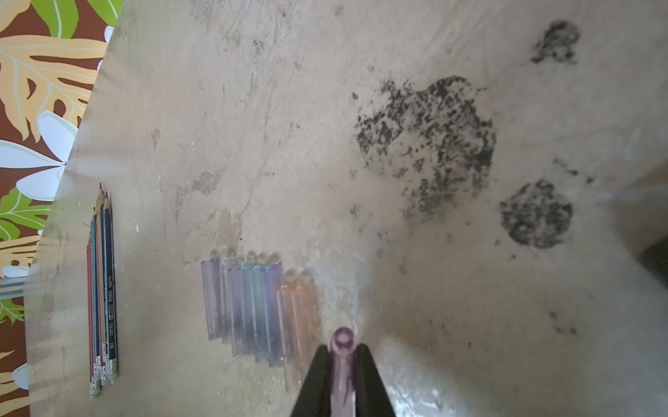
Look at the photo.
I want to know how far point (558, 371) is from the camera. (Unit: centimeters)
7.4 cm
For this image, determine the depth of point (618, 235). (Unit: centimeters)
6.8 cm
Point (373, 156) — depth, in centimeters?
11.1 cm
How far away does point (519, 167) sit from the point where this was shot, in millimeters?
81 mm
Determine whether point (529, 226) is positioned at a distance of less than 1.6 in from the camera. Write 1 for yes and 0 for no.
0
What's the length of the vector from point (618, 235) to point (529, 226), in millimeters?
20 mm
